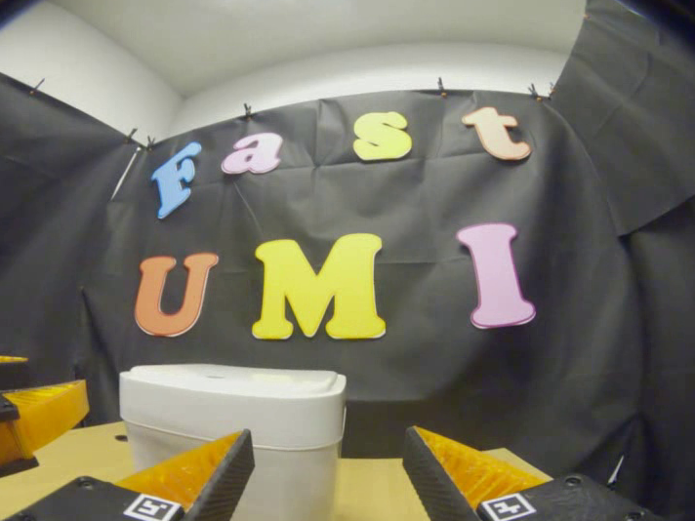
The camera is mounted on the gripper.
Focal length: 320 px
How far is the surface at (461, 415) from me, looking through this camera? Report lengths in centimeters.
61.8 centimeters.
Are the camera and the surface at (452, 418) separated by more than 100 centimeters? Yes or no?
No.
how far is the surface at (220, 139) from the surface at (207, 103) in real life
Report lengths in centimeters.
97.5 centimeters.
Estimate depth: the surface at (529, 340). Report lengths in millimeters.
634 millimeters.
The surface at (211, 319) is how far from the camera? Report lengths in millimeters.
814 millimeters.
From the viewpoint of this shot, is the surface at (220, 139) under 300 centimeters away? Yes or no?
Yes.
